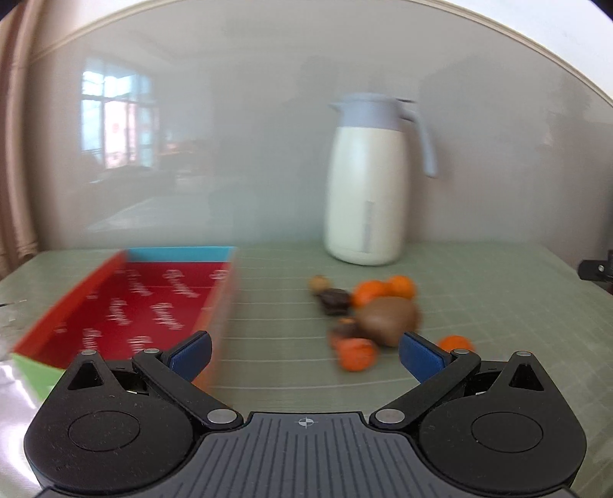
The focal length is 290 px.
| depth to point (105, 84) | 0.396 m |
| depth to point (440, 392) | 0.069 m |
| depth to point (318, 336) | 0.279 m |
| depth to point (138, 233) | 0.526 m |
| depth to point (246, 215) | 0.526 m |
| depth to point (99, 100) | 0.409 m |
